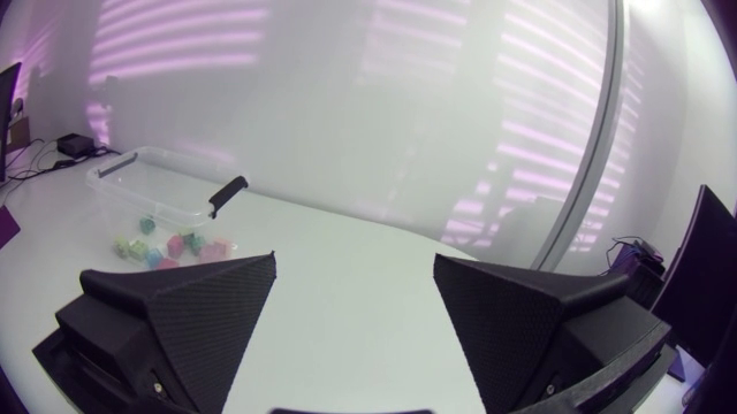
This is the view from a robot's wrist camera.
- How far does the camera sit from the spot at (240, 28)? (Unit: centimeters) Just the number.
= 57.6
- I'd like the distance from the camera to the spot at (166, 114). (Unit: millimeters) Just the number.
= 665
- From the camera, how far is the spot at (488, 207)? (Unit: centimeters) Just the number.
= 76.5
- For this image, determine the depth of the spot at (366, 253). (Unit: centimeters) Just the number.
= 61.4
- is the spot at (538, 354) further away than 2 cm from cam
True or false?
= True
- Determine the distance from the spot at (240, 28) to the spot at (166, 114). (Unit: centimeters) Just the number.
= 37.3
